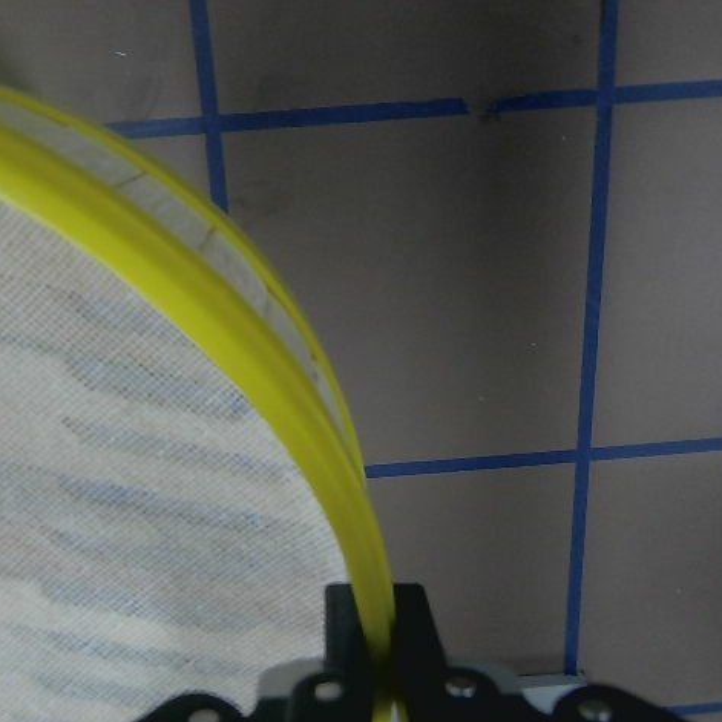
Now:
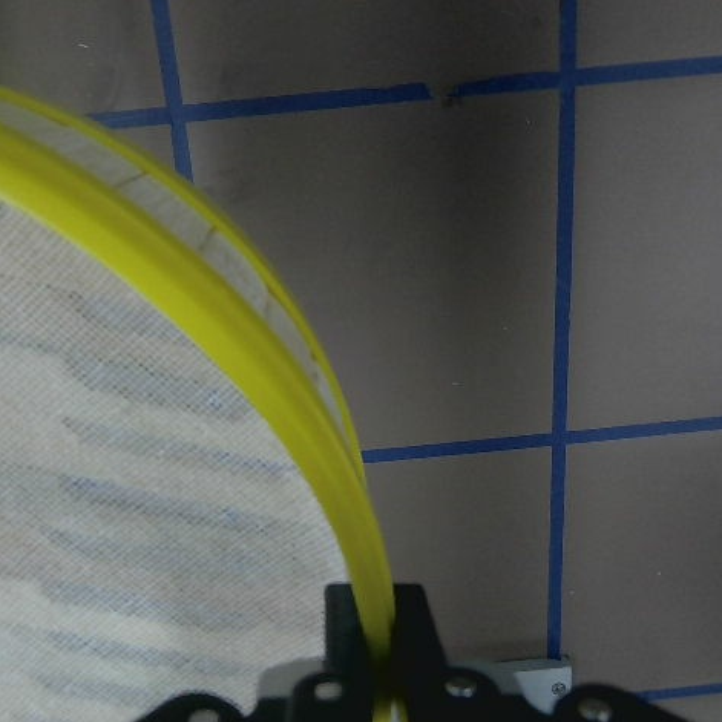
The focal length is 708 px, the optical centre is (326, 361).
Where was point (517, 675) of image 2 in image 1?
[533, 689]
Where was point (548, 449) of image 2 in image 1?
[571, 466]
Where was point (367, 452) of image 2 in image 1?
[389, 466]
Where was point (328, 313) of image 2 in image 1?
[357, 326]
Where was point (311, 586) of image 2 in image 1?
moved
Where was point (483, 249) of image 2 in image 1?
[514, 265]
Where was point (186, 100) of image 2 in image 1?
[221, 110]
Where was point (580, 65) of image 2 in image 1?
[618, 83]
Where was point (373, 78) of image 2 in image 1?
[410, 93]
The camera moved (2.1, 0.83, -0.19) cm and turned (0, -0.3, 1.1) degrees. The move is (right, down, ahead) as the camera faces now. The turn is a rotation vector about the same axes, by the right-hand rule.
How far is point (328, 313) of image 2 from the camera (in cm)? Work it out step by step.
Same point in image 1: (357, 326)
Lens distortion: small
Corrected for the turn = (357, 326) rotated by (0, 0.3, -1.1) degrees = (360, 325)
Disparity in x = 360 - 328 = 32 px
Pixels from centre = 360 - 326 = 34 px
Depth = (focal length * move right - pixels from centre * move ahead) / disparity = (708 * 2.1 - 34 * (-0.19)) / 32 = (1486.8 - (-6.46)) / 32 = 1493.26 / 32 = 46.7 cm
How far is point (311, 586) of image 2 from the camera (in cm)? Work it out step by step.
Same point in image 1: it moved, so can't triangulate
Depth by eye ≈ 16.5 cm
